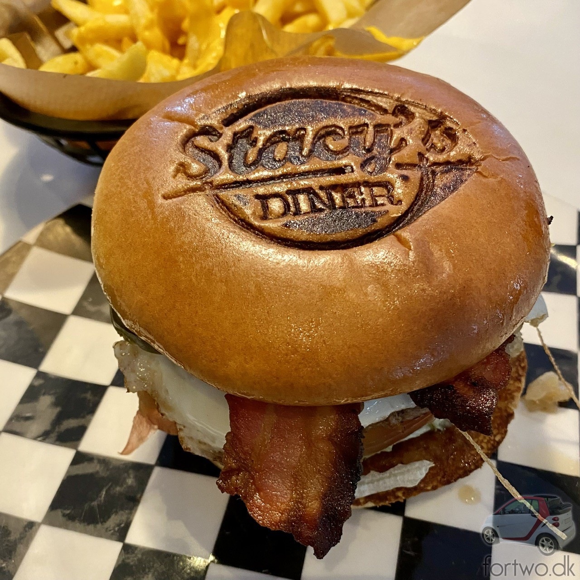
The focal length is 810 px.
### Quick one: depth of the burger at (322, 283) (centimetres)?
17.7 centimetres

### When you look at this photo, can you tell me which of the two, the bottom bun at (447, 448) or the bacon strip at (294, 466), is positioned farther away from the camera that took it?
The bottom bun

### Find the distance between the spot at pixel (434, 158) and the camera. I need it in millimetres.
196 millimetres

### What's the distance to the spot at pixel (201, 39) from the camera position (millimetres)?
295 millimetres

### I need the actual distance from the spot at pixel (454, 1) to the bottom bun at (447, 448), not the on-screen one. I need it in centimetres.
18.0 centimetres

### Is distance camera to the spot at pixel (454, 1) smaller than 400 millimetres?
Yes

